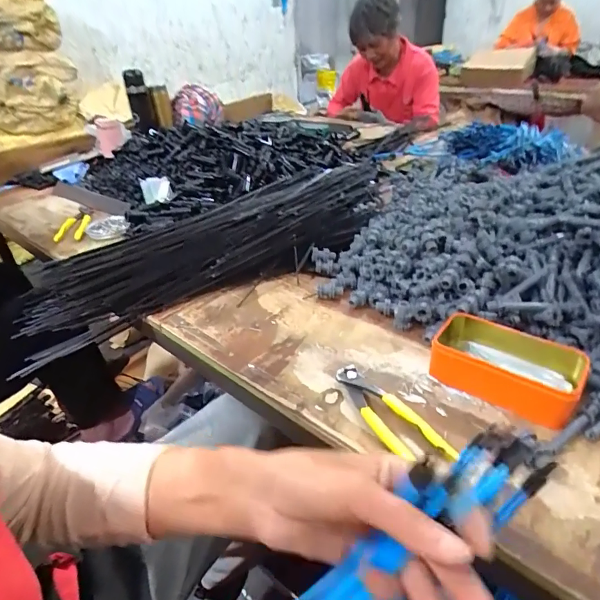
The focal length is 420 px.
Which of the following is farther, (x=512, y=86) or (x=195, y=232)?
(x=512, y=86)

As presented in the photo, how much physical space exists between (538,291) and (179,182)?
793 mm

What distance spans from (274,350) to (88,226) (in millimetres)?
570

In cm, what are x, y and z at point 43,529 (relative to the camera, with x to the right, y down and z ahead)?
(-20.5, 18.4, 33.8)

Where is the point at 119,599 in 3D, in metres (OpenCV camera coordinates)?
(-0.168, 0.279, 0.391)

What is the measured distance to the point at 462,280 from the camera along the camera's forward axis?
0.53 meters

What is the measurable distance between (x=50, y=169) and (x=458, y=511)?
4.183 feet

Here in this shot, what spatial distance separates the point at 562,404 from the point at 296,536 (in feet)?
0.95

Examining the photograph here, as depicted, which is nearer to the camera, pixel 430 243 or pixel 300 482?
pixel 300 482

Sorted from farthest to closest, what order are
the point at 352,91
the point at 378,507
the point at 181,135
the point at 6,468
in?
the point at 352,91, the point at 181,135, the point at 6,468, the point at 378,507

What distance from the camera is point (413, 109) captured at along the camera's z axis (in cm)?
172.3

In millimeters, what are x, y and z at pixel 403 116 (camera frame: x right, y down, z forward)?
(447, -794, 1821)

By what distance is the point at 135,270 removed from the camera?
25.63 inches

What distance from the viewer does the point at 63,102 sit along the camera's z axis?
1.96m

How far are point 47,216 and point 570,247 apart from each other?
1.02m

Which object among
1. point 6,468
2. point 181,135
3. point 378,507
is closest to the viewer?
point 378,507

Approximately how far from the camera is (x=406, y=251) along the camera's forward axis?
58.4 cm

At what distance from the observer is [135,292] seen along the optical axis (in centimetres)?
63.8

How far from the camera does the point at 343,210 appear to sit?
731 millimetres

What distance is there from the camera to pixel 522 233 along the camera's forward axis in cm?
56.4

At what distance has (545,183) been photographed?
0.65 meters

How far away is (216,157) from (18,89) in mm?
1380

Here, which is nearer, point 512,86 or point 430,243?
point 430,243
